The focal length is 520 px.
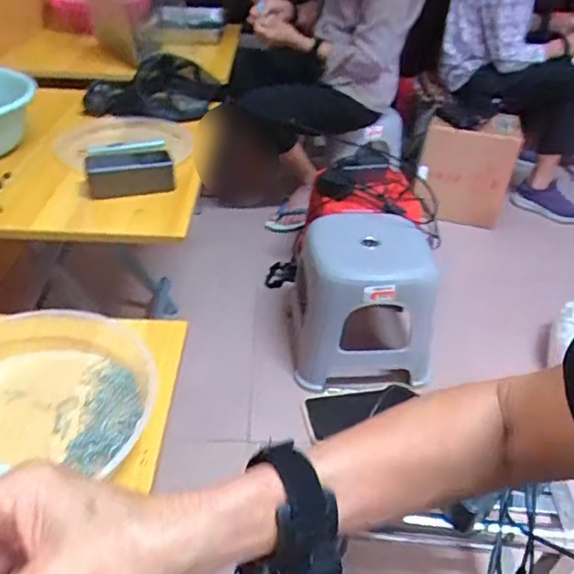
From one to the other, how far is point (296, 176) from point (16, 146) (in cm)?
89.9

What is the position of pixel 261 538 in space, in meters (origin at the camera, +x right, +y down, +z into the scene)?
(-0.013, 0.121, 0.253)

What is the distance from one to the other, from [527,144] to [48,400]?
181.4 centimetres

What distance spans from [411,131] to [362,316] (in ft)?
3.01

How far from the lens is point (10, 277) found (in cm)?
122.3

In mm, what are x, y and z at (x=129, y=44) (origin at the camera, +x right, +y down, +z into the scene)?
(-412, -636, 1373)

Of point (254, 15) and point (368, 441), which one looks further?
point (254, 15)

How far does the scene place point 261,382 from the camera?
1182 millimetres

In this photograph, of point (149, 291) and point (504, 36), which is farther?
point (504, 36)

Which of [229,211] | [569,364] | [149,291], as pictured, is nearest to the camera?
[569,364]

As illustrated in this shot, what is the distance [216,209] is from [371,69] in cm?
64.2

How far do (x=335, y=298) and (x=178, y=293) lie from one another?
0.47 m

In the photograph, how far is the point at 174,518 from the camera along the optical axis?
23.7 centimetres

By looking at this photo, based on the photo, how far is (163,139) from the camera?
98.9 cm

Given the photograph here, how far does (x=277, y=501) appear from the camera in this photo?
0.26m

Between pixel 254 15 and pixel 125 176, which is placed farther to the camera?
pixel 254 15

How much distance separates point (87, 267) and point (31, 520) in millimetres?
1194

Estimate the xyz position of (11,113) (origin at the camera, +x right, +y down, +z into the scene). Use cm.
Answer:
(-49.1, -30.8, 93.1)

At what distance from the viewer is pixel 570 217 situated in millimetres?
1864

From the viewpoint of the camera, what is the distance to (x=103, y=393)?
0.50 metres

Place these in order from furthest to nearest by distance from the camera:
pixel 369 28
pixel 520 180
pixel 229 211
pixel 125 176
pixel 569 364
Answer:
pixel 520 180 > pixel 229 211 > pixel 369 28 > pixel 125 176 > pixel 569 364

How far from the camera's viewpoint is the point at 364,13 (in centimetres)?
149.3

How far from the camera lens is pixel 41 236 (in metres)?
0.74
